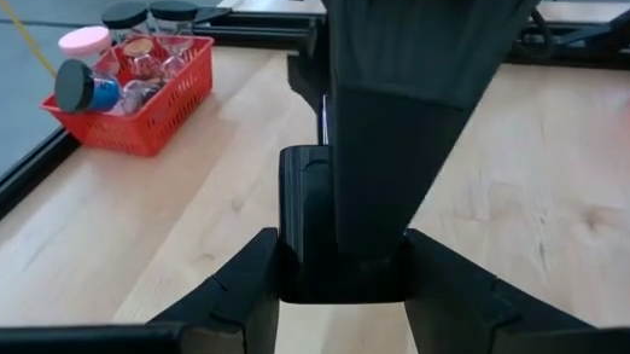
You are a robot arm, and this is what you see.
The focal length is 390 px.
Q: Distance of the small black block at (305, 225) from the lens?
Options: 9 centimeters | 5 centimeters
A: 9 centimeters
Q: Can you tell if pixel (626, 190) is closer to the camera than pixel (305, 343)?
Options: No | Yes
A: No
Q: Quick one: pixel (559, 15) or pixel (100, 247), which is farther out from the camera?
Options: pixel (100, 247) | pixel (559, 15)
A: pixel (559, 15)
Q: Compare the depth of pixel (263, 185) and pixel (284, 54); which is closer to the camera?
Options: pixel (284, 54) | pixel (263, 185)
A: pixel (263, 185)
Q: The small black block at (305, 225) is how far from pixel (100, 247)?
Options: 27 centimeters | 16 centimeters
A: 27 centimeters
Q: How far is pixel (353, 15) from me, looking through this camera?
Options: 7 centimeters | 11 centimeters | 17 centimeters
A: 7 centimeters
